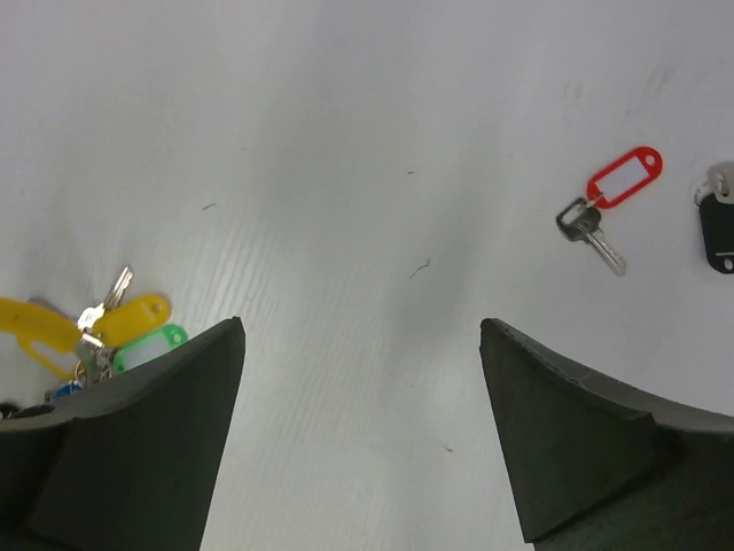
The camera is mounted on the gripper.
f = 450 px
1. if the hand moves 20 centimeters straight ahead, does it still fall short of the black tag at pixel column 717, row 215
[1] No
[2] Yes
1
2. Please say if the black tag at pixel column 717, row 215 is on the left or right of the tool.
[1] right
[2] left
1
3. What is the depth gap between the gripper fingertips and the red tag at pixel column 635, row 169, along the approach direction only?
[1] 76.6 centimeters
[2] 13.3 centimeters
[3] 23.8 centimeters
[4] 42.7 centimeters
2
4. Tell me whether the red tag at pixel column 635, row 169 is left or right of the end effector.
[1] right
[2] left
1
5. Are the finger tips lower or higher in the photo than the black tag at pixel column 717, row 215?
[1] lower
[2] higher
1
